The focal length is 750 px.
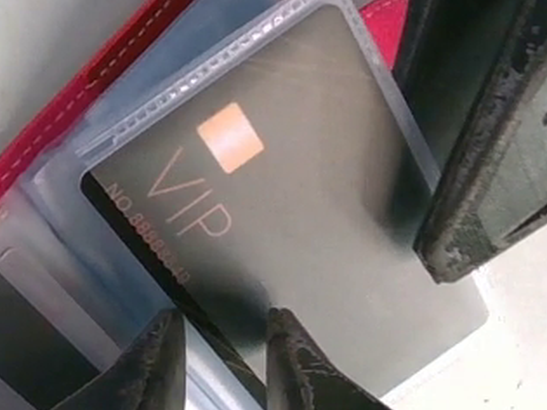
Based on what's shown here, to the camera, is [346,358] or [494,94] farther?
[346,358]

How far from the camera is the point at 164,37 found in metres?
0.146

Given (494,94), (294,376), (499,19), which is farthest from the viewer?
(499,19)

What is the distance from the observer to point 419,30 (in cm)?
14.2

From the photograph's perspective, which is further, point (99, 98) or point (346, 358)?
point (346, 358)

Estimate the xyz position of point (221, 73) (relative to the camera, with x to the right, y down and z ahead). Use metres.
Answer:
(-0.009, -0.022, 0.126)

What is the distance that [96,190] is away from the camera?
0.126 m

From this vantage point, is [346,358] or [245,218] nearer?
[245,218]

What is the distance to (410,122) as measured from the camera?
0.143 meters

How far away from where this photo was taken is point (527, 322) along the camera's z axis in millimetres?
282

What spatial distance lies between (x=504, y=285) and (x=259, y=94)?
167 millimetres

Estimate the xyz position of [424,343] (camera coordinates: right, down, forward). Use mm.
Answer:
(33, 30, 165)

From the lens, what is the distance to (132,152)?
0.415 feet

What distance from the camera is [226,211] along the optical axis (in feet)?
0.445

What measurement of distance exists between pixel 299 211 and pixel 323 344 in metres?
0.032

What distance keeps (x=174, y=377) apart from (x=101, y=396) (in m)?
0.025

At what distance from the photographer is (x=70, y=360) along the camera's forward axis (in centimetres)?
12.9

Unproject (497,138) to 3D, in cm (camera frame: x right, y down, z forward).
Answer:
(3.7, -1.1, 12.7)

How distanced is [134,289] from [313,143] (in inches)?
1.68

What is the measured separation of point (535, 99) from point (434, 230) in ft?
0.094

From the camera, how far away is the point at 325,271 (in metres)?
0.148

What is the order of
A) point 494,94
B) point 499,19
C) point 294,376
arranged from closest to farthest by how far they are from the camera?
point 294,376 < point 494,94 < point 499,19
